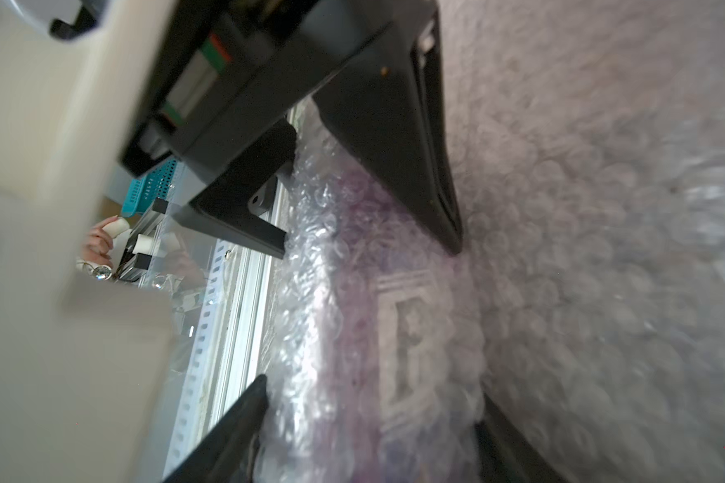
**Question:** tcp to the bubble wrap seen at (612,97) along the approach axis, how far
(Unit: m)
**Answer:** 0.036 metres

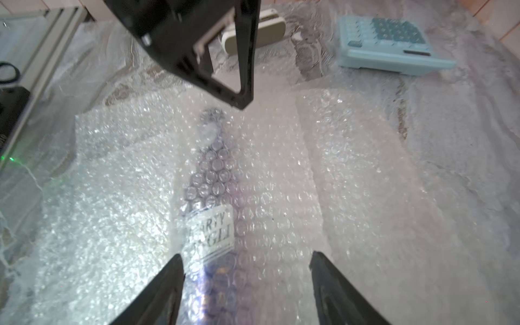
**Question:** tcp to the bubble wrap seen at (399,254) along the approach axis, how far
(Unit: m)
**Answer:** 0.047 metres

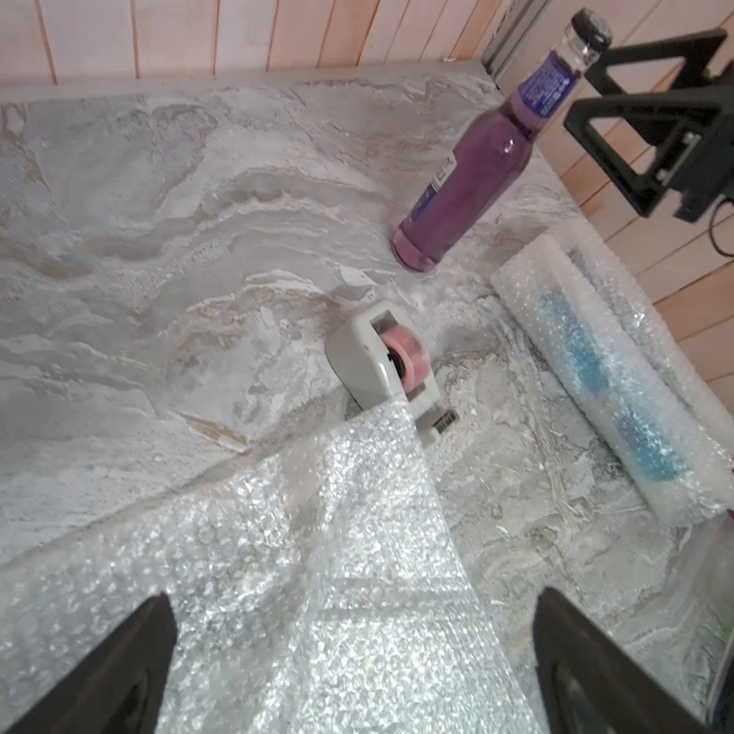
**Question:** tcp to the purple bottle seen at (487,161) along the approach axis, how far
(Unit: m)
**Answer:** 0.281 metres

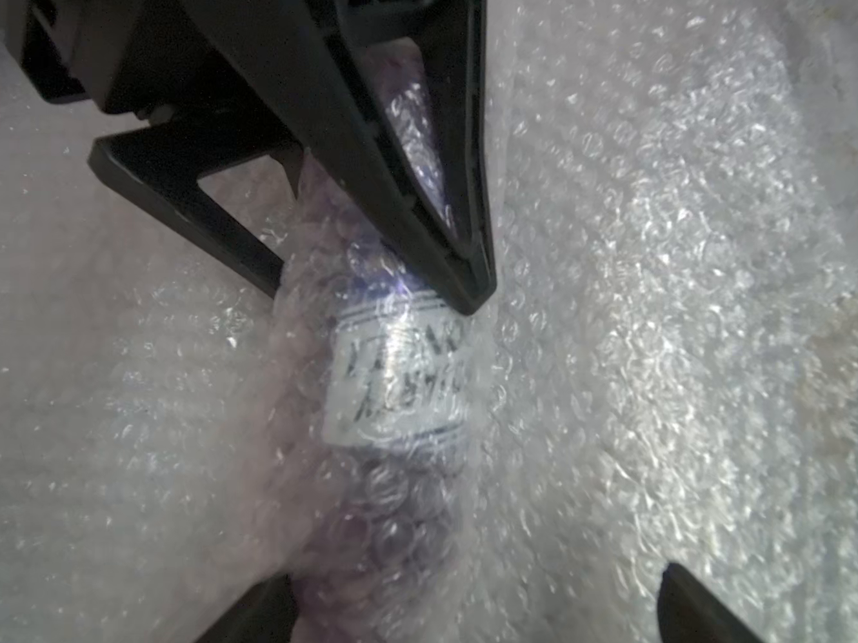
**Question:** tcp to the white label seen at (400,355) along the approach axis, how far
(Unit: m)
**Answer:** 0.024 metres

